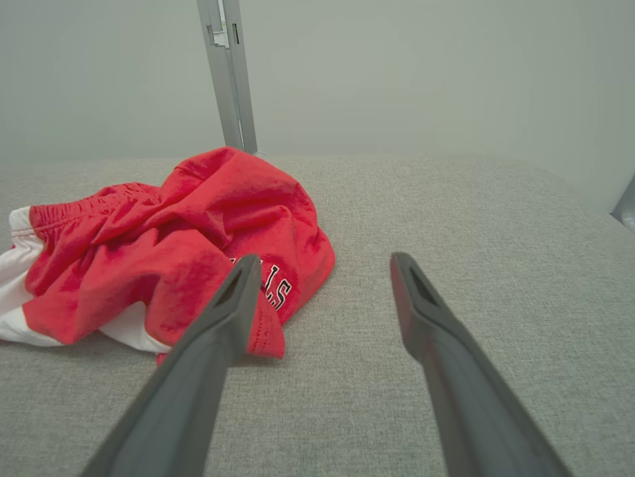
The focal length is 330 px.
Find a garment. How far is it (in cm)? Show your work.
Location: (191, 226)
Edge pixels: (13, 243), (333, 255)
Span in the image = √((333 - 13)² + (255 - 243)²) = 320 px
Real span ≈ 22.2 cm
Depth = focal length · real span / span in the image = 330 · 22.2 / 320 = 22.9 cm
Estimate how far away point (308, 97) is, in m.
0.666
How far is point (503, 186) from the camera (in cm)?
37.2
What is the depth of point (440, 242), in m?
0.284
